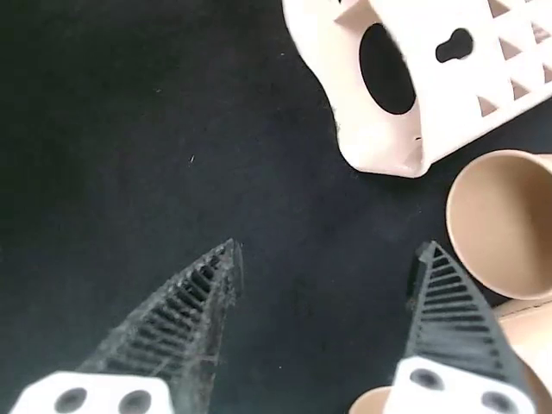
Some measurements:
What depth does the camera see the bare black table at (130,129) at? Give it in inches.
Around 7.4 inches.

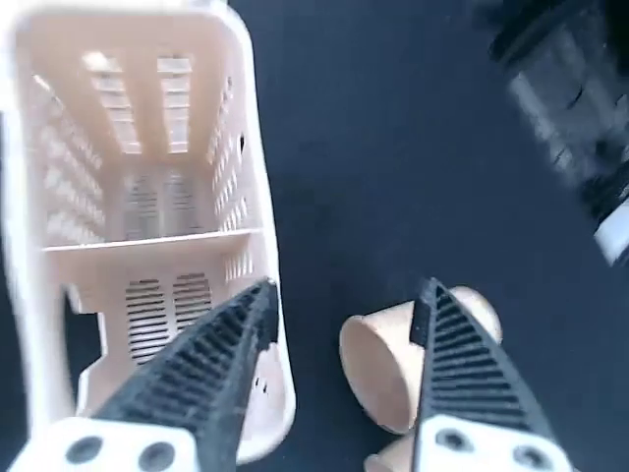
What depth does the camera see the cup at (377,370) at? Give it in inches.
Around 11.9 inches.

